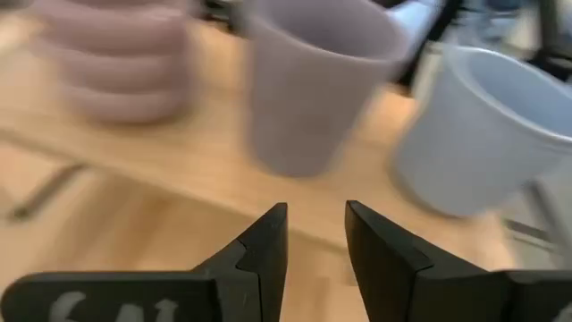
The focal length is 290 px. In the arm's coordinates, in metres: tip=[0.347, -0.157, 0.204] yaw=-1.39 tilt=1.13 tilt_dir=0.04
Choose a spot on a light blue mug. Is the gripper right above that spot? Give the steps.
Light blue mug: at (487, 138)
Where the gripper would land: (275, 275)
Gap right in the picture ≈ 0.091 m
Gap up in the picture ≈ 0.053 m
Picture right, in the arm's axes = (cos(yaw), sin(yaw)) = (cos(-1.39), sin(-1.39)) = (0.180, -0.984)
Picture up, in the arm's axes = (-sin(yaw), cos(yaw)) = (0.984, 0.180)
Move = gap right · picture right + gap up · picture up = 0.091 · (0.180, -0.984) + 0.053 · (0.984, 0.180) = (0.069, -0.080) m
Goal = tip + move = (0.347, -0.157) + (0.069, -0.080) = (0.416, -0.237) m
Length of the move = √(0.069² + (-0.080)²) = 0.106 m
Lined up (within 0.02 m)? 0.106 ≥ 0.02, so no
